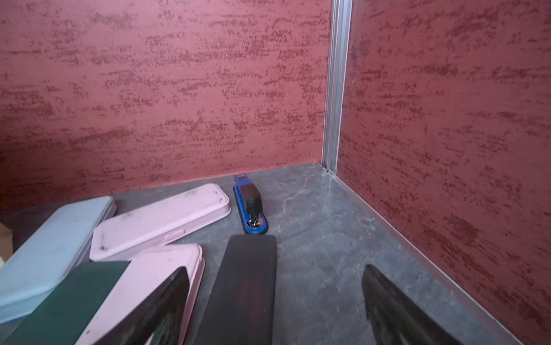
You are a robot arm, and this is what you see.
Does the black case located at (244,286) appear on the left or right relative to the tool tip? Answer in JSON. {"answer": "left"}
Along the tool's pointing axis, how far past the tip is the black case? [centimeters] Answer in JSON. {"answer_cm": 7.6}
